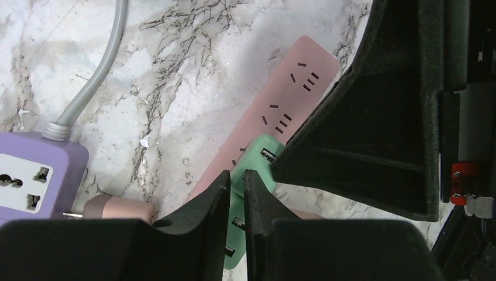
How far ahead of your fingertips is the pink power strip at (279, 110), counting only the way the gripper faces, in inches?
3 in

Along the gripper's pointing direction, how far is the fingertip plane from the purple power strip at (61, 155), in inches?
1 in

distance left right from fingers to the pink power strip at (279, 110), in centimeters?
right 3 cm

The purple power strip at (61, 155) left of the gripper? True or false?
true

